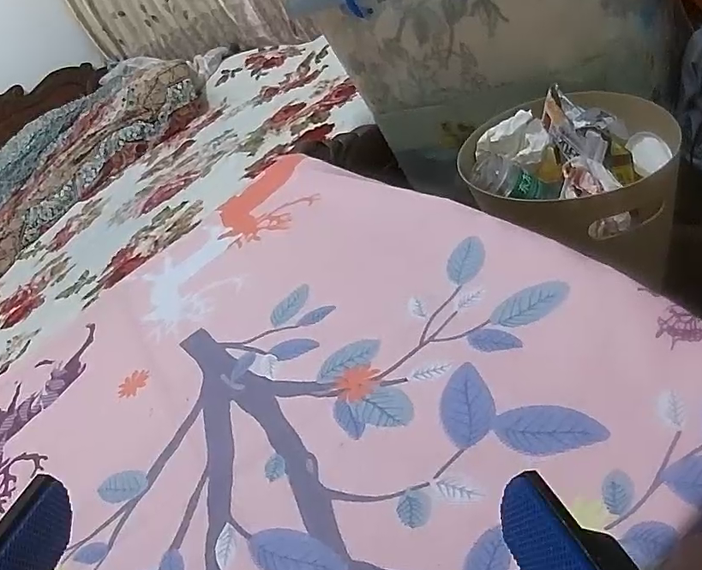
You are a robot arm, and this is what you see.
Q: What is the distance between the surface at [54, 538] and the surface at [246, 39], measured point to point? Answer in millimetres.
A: 1934 mm
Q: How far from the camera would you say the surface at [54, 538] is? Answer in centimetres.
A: 9.0 cm
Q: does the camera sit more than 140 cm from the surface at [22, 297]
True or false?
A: false
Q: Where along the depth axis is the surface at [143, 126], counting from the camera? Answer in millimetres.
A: 1561 mm
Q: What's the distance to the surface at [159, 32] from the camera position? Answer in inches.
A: 75.8 in
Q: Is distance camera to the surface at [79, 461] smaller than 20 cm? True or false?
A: false
